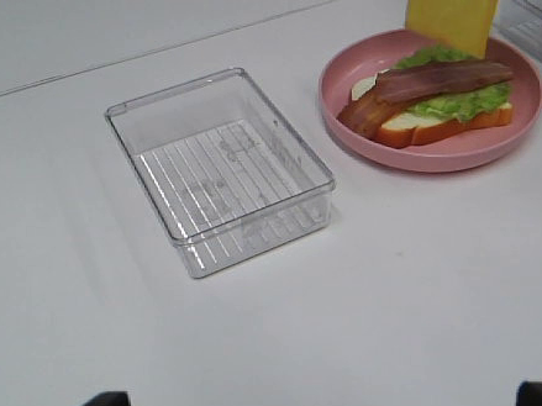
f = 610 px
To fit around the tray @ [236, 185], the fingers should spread 5.3 inches.
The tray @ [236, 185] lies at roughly 21.2 inches from the camera.
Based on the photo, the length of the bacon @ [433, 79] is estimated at 5.2 inches.
